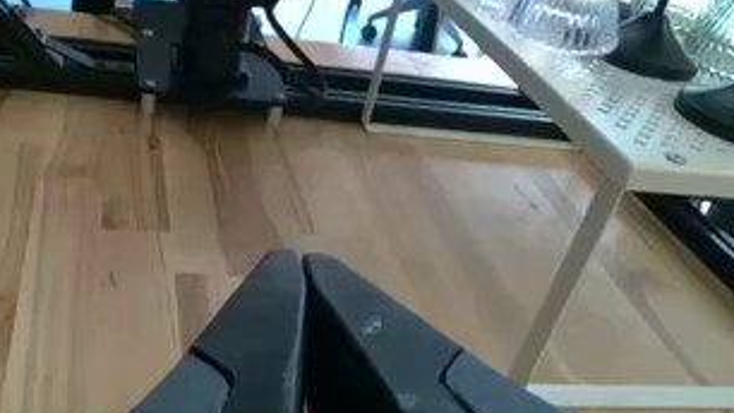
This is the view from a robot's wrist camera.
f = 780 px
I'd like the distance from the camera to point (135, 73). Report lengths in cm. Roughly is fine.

Roughly 61 cm.

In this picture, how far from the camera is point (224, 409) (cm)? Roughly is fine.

Looks like 6 cm.

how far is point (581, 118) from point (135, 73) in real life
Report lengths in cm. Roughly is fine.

I'd say 37 cm.

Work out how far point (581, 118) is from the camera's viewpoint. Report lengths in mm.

I'd estimate 401 mm.

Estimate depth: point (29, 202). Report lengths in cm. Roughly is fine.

About 47 cm from the camera.

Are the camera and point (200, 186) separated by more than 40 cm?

Yes.

